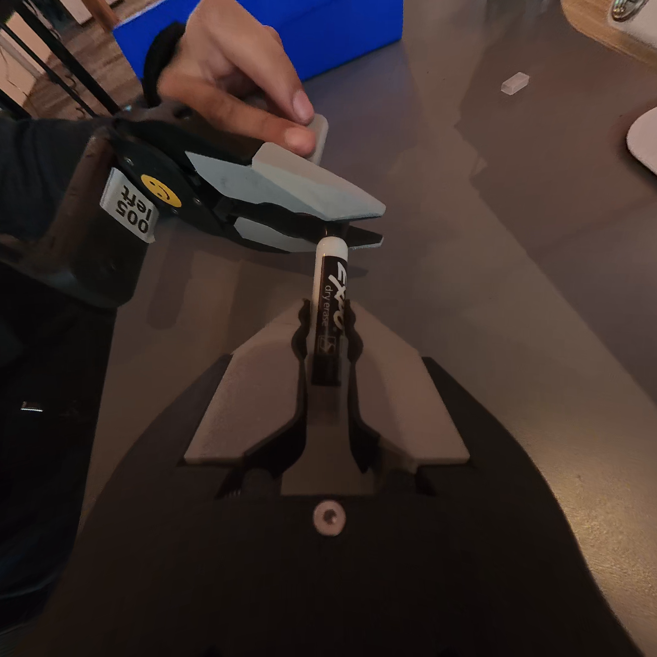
Give me the range from the camera to pixel (139, 381).
Answer: 23 cm
Farther one, pixel (440, 177) or pixel (220, 247)?
Answer: Pixel (220, 247)
7 cm — is pixel (171, 150) closer than that to the camera?
Answer: No
